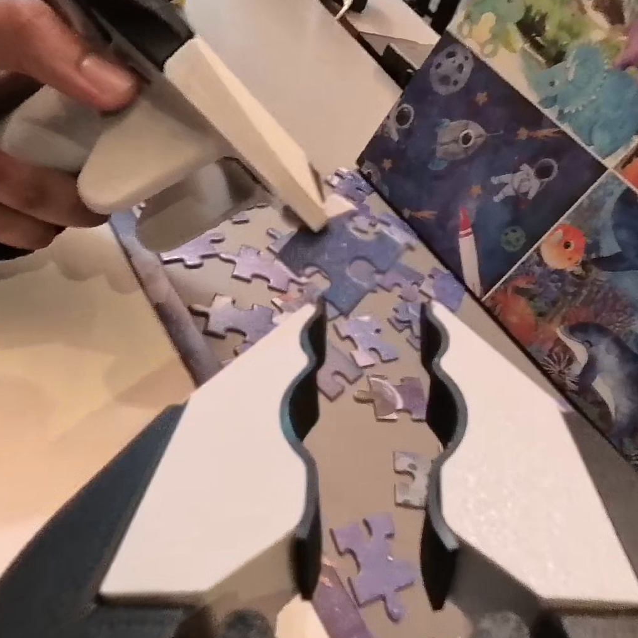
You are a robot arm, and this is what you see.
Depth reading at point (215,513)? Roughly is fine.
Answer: roughly 7 centimetres
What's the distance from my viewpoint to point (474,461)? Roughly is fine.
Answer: roughly 8 centimetres
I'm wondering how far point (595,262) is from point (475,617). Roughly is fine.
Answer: roughly 27 centimetres
